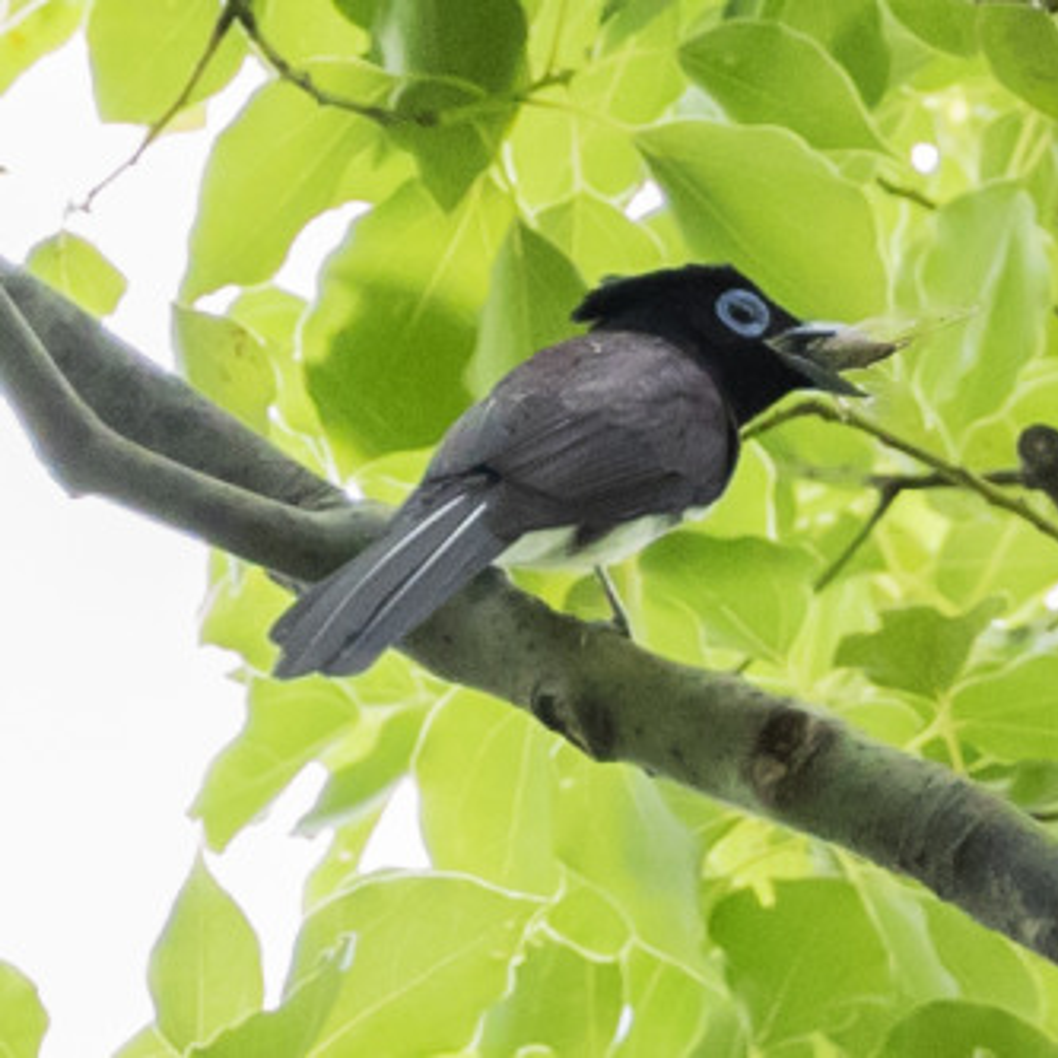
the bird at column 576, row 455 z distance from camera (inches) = 27.0
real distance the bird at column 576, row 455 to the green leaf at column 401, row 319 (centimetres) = 6.9
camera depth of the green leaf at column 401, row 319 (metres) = 0.630
